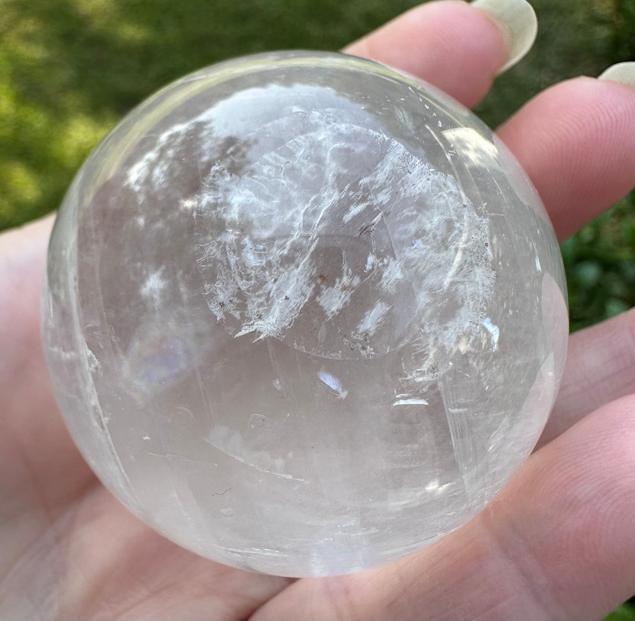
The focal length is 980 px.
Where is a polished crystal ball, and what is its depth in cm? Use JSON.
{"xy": [305, 315], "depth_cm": 9.9}
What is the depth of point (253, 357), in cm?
10.0
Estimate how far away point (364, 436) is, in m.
0.101
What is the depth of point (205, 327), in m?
0.101
